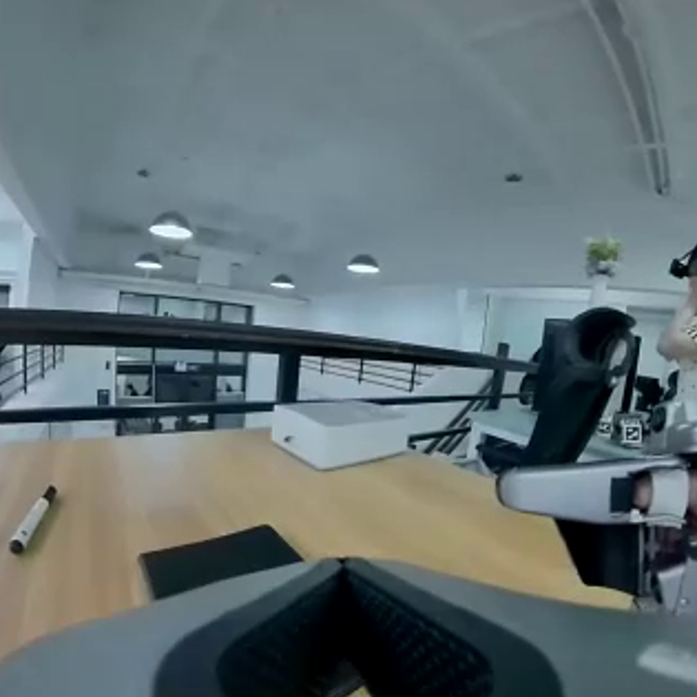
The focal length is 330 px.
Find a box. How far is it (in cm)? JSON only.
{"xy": [339, 430], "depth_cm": 62.1}
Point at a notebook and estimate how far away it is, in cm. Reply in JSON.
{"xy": [217, 560], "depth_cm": 30.6}
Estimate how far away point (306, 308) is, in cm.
753.7
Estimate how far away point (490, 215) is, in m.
4.466
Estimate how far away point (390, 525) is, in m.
0.441
